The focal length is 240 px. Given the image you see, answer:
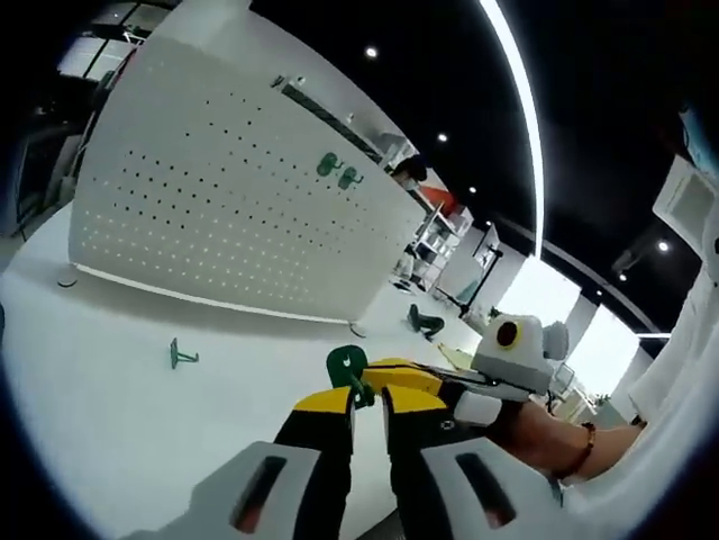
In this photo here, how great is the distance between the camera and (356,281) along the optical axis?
0.58 metres

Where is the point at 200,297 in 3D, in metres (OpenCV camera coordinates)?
(-0.295, 0.039, 0.352)

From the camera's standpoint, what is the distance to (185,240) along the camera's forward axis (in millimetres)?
290

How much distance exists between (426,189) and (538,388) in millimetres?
4451

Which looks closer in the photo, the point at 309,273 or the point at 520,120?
the point at 309,273

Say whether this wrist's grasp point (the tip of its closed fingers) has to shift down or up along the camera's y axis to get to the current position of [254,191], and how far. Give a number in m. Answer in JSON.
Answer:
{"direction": "up", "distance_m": 0.181}

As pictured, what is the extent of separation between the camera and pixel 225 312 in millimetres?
382

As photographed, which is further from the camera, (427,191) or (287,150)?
(427,191)

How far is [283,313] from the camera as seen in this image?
0.49 meters

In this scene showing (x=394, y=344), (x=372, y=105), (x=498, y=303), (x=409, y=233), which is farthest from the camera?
(x=498, y=303)

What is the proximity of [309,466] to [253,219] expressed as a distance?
0.37 metres

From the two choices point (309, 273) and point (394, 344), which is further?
point (394, 344)

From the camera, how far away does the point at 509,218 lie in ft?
14.56

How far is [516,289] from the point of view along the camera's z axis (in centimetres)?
465.5

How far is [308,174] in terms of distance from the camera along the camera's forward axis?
365mm

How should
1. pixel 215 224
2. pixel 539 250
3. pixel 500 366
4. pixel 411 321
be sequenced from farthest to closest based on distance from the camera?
1. pixel 539 250
2. pixel 411 321
3. pixel 215 224
4. pixel 500 366

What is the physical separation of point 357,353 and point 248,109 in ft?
1.12

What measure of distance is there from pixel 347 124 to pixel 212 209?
237.3 centimetres

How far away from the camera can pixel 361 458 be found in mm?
258

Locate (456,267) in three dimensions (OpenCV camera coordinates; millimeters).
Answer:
(2128, -193, 5219)

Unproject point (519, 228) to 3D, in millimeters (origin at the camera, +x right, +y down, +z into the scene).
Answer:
(3353, -1007, 4290)

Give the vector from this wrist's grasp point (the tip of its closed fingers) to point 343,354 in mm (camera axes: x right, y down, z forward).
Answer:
(-10, -3, 11)

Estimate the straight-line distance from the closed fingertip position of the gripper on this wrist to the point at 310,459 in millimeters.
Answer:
74

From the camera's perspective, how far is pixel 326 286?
0.53 m

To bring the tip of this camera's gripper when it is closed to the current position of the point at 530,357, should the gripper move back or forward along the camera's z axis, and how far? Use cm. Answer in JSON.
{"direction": "forward", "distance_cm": 2.5}

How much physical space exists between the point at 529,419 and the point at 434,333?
842 mm
